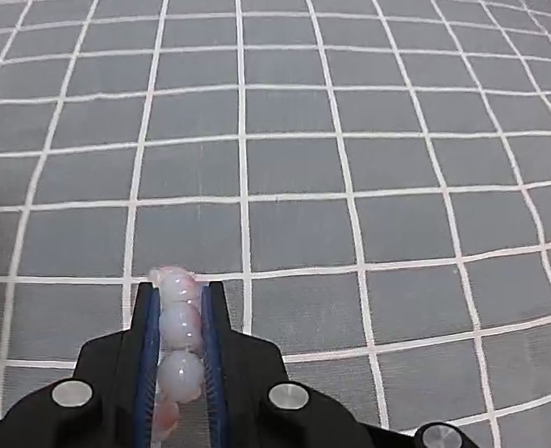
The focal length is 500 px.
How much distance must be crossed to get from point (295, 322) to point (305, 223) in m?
0.046

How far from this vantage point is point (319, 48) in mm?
290

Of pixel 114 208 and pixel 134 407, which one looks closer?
pixel 134 407

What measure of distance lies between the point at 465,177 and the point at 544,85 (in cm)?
12.0

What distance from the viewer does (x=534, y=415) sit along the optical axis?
0.609 ft

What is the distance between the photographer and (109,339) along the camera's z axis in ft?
0.310

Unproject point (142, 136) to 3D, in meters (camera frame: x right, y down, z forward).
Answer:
(-0.065, -0.043, 0.236)

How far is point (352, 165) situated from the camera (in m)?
0.241

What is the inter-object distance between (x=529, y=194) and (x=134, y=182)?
202 millimetres

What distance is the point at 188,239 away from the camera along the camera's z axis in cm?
20.9

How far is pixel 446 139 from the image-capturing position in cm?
25.6

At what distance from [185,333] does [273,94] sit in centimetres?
17.5

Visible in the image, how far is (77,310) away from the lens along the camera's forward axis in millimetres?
185

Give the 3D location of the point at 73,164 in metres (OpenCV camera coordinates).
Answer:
(-0.096, -0.028, 0.222)

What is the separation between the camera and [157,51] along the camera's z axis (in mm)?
273

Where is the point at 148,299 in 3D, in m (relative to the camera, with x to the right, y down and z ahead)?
(-0.029, 0.018, 0.110)

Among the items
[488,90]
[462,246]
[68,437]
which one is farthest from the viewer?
[488,90]

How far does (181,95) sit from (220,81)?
2.5cm

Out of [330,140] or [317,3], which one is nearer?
[330,140]

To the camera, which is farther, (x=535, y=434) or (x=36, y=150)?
(x=36, y=150)

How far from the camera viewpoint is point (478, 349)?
0.651 feet

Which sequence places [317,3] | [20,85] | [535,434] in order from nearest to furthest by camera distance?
[535,434]
[20,85]
[317,3]

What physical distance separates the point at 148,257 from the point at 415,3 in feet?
0.890
